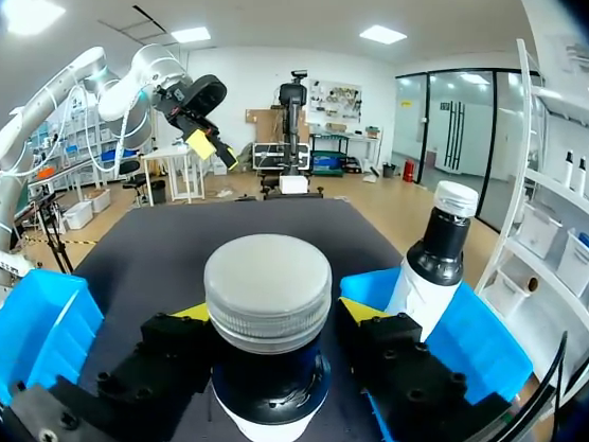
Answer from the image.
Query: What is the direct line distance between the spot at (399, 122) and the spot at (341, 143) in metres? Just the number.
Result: 1.51
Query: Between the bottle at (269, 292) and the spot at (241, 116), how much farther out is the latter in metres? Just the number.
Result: 3.74
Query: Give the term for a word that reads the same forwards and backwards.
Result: Such a word is called a palindrome.
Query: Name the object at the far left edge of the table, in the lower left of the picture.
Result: It is a blue plastic bin.
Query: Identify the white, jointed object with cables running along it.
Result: It is a robot arm.
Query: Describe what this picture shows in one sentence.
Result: A gripper with yellow-tipped fingers holds a capped bottle above a dark table in a workshop or lab, with blue bins on either side, a white robot arm on the left and shelves on the right.
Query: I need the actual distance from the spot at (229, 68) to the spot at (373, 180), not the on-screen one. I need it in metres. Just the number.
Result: 3.42
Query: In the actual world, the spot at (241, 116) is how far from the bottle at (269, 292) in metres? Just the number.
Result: 4.36
